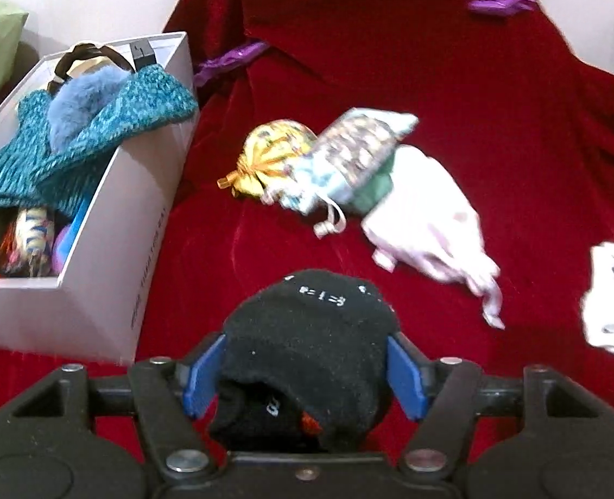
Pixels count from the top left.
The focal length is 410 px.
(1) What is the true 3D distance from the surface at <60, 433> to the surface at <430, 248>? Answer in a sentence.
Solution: The segment joining the surface at <60, 433> and the surface at <430, 248> has a length of 0.276 m.
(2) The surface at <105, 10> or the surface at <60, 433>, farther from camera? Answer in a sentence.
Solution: Of the two, the surface at <105, 10> and the surface at <60, 433>, the farther is the surface at <105, 10>.
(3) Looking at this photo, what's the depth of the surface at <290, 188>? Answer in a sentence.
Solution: The camera is separated from the surface at <290, 188> by 0.318 m.
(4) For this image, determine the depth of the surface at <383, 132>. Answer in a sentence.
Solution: In camera coordinates, the surface at <383, 132> has a depth of 0.316 m.
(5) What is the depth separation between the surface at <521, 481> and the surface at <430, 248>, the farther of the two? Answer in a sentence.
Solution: How much farther the surface at <430, 248> is than the surface at <521, 481> from the camera: 0.245 m.
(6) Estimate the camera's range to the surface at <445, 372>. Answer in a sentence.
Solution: From where the picture was taken, the surface at <445, 372> is about 0.101 m away.
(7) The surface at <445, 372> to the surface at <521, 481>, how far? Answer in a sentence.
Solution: From the surface at <445, 372> to the surface at <521, 481> it is 0.050 m.
